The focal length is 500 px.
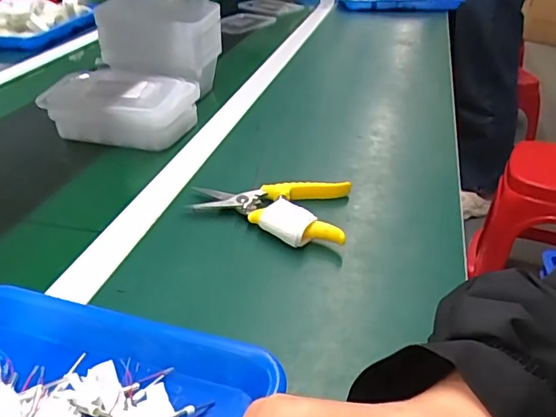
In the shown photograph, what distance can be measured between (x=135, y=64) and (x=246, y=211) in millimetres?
390

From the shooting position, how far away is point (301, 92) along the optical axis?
92.6cm

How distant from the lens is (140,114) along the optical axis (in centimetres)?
60.4

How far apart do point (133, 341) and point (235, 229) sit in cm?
16.6

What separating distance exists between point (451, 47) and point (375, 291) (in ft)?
3.722

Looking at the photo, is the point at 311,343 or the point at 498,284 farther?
the point at 311,343

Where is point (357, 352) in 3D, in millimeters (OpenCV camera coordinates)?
(58, 104, 364)

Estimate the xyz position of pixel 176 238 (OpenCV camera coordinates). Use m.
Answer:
(-0.094, 0.028, 0.468)

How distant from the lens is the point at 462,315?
29.8 cm

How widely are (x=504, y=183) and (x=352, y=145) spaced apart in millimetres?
802

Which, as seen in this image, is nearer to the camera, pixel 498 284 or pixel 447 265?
pixel 498 284

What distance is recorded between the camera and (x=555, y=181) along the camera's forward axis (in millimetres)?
1213

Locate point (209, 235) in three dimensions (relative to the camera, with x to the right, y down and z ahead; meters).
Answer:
(-0.066, 0.025, 0.481)

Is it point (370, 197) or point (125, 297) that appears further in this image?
point (370, 197)

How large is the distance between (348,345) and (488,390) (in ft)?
0.542

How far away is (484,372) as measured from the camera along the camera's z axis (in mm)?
220

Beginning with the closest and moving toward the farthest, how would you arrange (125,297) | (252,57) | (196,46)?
(125,297), (196,46), (252,57)

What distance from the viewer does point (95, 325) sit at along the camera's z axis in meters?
0.360

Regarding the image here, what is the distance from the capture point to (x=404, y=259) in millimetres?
465

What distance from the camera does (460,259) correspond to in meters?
0.463

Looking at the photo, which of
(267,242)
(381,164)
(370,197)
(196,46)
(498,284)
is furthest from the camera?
(196,46)

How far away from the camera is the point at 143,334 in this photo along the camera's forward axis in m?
0.352

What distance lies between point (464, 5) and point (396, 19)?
28.1 centimetres
